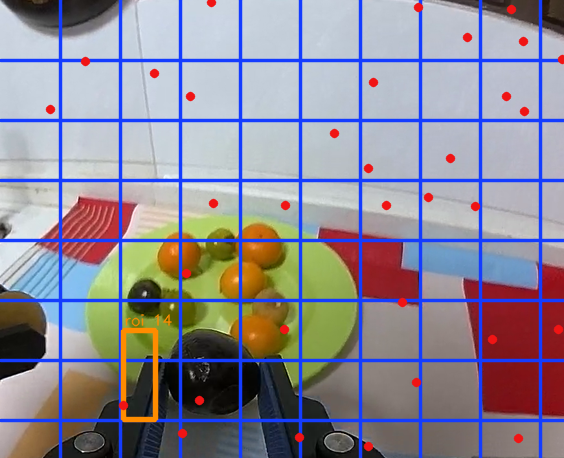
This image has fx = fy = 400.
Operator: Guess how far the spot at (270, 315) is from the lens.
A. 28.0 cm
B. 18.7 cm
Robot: A.
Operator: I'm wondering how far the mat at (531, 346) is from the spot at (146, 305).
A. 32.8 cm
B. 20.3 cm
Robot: A.
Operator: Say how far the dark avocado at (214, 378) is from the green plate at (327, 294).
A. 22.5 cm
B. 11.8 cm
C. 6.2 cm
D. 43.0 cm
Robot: A.
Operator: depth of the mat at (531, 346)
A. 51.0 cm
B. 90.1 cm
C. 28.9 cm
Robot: C.
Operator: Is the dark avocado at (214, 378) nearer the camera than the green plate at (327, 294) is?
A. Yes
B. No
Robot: A.
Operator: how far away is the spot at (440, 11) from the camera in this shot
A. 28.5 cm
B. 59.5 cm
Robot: A.
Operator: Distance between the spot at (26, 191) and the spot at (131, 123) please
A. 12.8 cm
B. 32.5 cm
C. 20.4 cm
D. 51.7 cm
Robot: C.
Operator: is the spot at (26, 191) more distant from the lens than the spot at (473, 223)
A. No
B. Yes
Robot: B.
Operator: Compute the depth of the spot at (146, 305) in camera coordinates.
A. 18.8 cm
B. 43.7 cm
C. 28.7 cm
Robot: C.
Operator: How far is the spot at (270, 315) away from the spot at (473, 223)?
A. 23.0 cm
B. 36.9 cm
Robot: A.
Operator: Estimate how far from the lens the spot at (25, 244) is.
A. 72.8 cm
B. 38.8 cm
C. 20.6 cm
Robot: B.
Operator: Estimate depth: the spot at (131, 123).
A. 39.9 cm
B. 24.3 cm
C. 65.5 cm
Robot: A.
